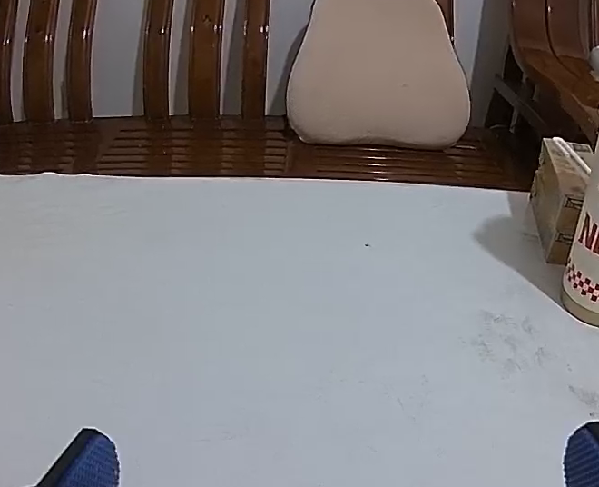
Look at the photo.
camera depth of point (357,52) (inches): 47.7
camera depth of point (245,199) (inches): 22.9
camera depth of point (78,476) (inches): 3.5
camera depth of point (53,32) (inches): 52.5
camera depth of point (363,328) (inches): 16.5
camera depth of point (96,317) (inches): 16.7
